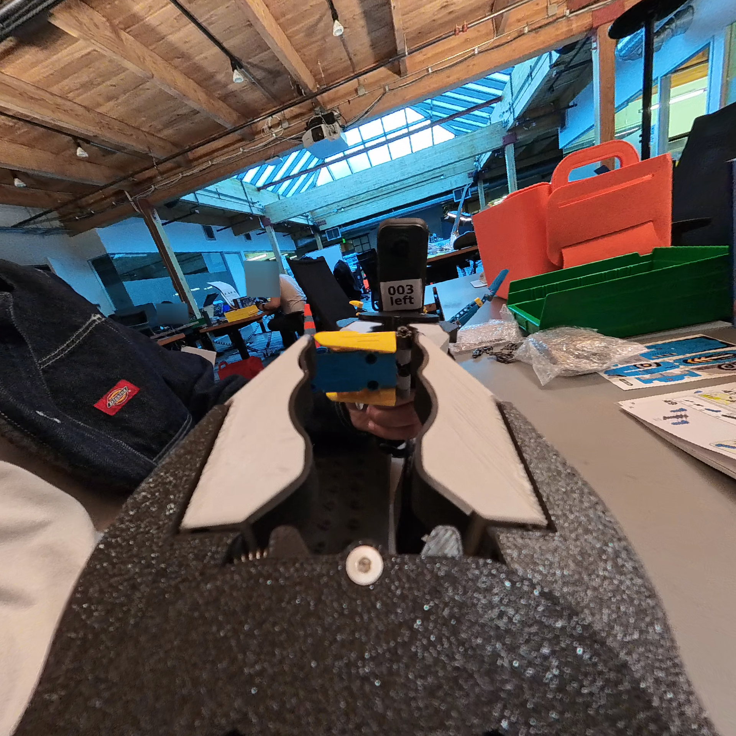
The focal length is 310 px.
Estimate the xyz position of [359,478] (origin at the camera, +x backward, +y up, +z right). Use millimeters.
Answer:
(-311, -111, -9)

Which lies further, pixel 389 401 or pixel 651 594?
pixel 389 401

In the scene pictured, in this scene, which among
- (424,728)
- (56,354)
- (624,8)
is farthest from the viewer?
(624,8)

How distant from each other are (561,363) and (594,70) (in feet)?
18.965

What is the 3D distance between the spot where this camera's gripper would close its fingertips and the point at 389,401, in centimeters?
3.5

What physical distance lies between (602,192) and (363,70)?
4.751 m

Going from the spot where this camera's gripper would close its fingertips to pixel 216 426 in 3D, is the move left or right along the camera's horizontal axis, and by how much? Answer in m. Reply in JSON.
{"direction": "left", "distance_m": 0.041}

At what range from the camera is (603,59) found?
149.69 inches

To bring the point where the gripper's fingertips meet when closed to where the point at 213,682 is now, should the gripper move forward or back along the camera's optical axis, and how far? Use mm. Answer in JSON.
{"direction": "back", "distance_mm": 112}

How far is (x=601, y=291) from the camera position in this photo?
478mm

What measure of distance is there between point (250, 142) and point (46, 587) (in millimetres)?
5669

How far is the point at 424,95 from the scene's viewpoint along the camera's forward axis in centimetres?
413.2

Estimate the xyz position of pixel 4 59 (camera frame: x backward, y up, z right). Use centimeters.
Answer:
(-263.2, 262.8, -309.6)

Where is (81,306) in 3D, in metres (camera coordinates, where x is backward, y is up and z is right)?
(-0.361, 0.072, -0.335)

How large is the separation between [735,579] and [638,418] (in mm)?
171

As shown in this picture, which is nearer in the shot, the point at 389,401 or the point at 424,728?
the point at 424,728

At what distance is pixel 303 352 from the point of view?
0.118 m

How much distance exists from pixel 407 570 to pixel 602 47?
6.098 metres

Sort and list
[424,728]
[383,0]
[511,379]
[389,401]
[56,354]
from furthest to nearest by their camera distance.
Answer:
[383,0] → [511,379] → [56,354] → [389,401] → [424,728]

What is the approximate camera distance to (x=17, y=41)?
2523 mm

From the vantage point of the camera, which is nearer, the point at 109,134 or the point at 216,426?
the point at 216,426

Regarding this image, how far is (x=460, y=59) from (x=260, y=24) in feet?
8.408

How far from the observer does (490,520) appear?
6.2 cm

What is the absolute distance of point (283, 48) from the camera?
3.157 m

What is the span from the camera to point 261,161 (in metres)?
4.562

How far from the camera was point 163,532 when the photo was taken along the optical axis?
6.0cm

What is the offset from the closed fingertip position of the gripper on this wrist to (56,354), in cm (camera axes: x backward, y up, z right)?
(-16.2, -0.1, -31.6)
